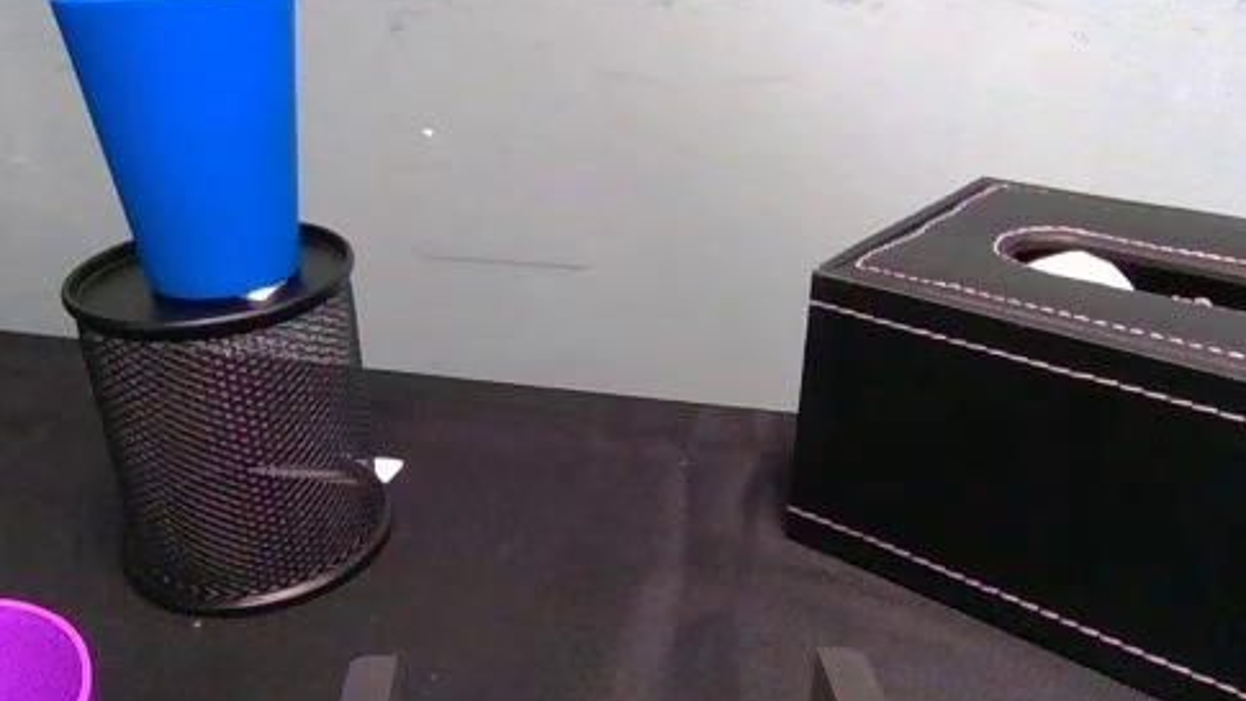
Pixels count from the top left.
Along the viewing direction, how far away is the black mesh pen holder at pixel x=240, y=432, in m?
0.284
